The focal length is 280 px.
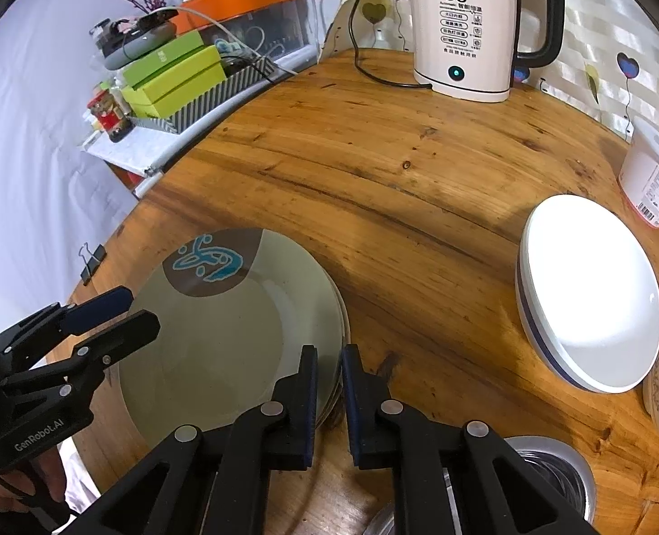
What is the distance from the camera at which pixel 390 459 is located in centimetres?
6.1

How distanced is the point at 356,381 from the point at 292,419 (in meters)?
0.026

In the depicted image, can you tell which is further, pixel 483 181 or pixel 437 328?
pixel 483 181

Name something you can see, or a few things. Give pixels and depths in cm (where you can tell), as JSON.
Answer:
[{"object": "grey-green plate", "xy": [236, 336], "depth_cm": 14.5}, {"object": "shiny metal dish", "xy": [548, 472]}, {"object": "white bowl", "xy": [589, 309]}]

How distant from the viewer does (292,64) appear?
463mm

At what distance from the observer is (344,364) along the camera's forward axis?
0.103 metres

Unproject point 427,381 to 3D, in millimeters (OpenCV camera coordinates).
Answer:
(55, 63, 140)

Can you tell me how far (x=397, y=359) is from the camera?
0.493ft

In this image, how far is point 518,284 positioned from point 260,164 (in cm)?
24.8

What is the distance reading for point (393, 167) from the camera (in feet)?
0.747

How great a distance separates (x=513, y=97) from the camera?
11.10 inches

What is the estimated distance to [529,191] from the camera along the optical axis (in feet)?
0.632

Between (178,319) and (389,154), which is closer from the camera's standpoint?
(178,319)

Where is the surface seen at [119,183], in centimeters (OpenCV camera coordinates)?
(-82.0, -34.2, 82.7)

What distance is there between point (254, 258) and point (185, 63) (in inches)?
16.46

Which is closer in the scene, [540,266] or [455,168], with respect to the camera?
[540,266]

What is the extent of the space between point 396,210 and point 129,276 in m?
0.256

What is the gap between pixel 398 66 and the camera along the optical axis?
1.177 feet
